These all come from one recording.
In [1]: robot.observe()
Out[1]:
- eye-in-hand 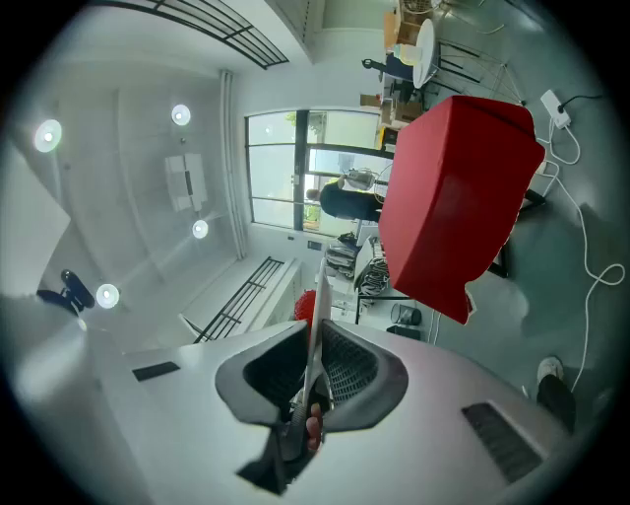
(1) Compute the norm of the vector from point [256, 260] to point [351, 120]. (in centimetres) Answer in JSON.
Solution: {"result_cm": 506}
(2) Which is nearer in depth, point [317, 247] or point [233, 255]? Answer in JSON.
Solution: {"result": "point [317, 247]"}
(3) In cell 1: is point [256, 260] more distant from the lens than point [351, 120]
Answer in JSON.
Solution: {"result": true}
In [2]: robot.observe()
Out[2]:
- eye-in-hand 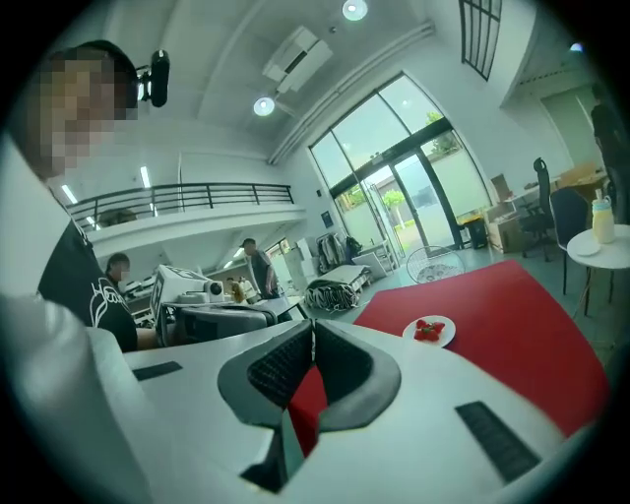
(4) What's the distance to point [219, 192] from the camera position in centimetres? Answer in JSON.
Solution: {"result_cm": 309}
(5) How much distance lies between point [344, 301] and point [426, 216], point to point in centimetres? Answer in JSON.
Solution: {"result_cm": 250}
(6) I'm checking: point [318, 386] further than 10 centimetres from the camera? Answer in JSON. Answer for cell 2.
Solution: {"result": true}
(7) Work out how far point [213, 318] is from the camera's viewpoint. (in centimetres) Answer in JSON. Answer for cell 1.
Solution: {"result_cm": 300}
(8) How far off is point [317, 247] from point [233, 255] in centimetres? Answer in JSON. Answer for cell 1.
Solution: {"result_cm": 320}
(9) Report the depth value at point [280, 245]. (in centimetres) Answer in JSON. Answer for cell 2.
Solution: {"result_cm": 586}
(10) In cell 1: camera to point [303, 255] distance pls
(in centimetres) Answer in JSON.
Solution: {"result_cm": 475}
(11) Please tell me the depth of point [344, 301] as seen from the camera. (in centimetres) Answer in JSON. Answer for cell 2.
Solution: {"result_cm": 239}
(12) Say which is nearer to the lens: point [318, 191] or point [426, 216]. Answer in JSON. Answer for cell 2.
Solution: {"result": "point [426, 216]"}
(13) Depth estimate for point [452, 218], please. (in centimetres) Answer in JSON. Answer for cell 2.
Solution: {"result_cm": 233}
